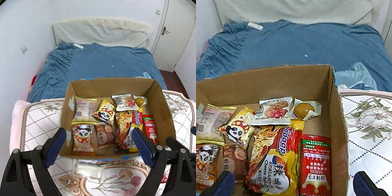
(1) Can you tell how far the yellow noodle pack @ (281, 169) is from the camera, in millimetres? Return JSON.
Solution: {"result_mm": 236}
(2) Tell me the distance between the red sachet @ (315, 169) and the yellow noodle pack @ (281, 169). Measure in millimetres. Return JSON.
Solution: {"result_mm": 62}
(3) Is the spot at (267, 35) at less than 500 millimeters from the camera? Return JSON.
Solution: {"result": false}
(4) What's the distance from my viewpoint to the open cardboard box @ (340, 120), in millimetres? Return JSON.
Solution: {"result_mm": 229}
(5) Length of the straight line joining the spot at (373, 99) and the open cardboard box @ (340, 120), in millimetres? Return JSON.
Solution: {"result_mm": 170}
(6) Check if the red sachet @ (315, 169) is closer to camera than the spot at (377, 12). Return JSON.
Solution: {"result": true}
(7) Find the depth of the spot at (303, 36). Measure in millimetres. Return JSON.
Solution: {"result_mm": 1137}
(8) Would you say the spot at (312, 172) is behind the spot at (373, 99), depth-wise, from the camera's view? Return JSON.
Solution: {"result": false}
